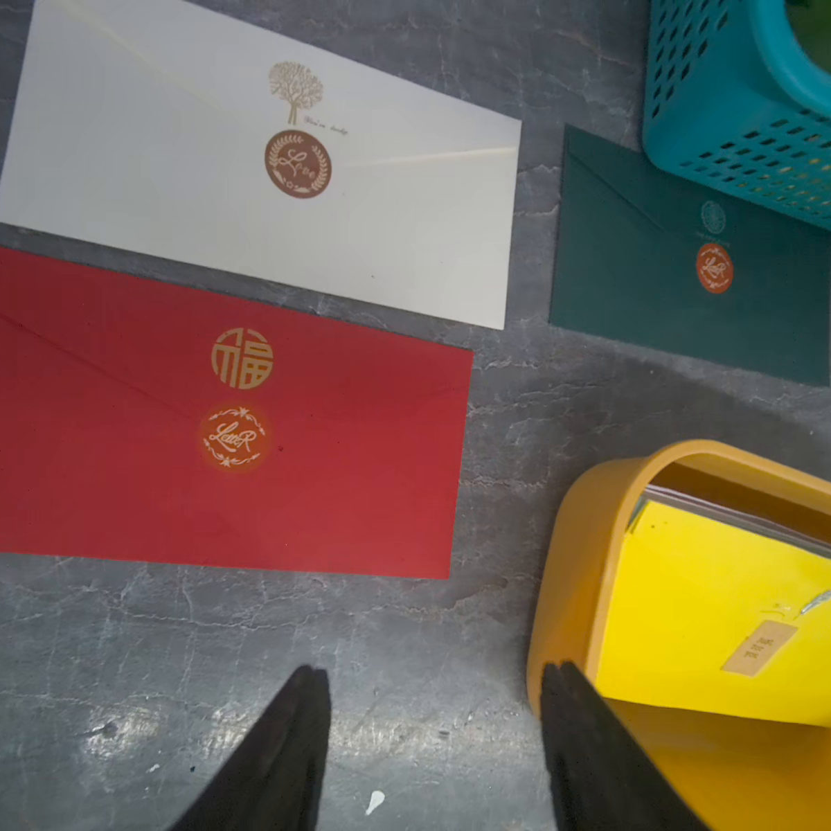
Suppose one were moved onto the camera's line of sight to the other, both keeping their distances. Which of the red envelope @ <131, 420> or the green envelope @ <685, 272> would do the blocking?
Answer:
The red envelope
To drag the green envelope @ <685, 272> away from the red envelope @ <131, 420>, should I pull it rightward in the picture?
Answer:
Yes
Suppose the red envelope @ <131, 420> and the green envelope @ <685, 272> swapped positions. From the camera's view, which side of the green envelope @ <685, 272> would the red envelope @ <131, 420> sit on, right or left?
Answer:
Right
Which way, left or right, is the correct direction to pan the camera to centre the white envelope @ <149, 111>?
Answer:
Left
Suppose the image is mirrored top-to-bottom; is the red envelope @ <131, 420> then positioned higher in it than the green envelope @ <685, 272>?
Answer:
Yes
